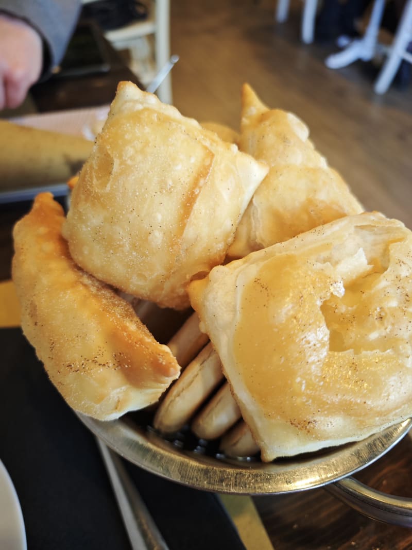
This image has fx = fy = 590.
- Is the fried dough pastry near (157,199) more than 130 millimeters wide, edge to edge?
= No
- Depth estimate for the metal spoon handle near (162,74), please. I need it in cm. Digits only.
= 30
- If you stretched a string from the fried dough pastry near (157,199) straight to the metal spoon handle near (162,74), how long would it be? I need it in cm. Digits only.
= 11
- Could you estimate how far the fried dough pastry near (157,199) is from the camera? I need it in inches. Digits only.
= 8
